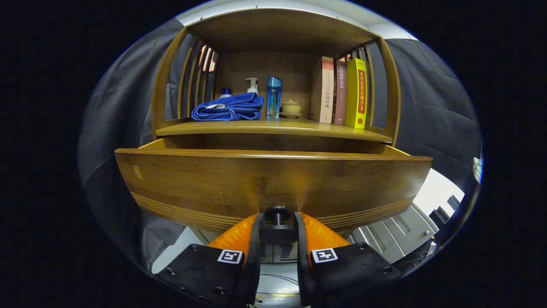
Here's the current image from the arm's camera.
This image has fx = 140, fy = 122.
<question>Depth reading at the surface at (x=186, y=105), in centimeters? Answer in JSON.</question>
<answer>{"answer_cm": 33.3}</answer>
<question>how far is it the surface at (x=282, y=63) to the surface at (x=243, y=81)
[centimeters] Answer in JSON.</question>
<answer>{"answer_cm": 19.5}</answer>
<question>How far is the surface at (x=286, y=174) from where the picture was taken, in centimeters? Answer in JSON.</question>
<answer>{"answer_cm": 14.1}</answer>
<question>How far does the camera sit from the surface at (x=199, y=123), in centimeters? Answer in JSON.</question>
<answer>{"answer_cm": 28.7}</answer>
<question>depth from camera for the surface at (x=243, y=81)
[centimeters] Answer in JSON.</question>
<answer>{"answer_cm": 49.3}</answer>
<question>Estimate the camera's range to the surface at (x=285, y=59). [centimeters] Answer in JSON.</question>
<answer>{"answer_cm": 45.8}</answer>
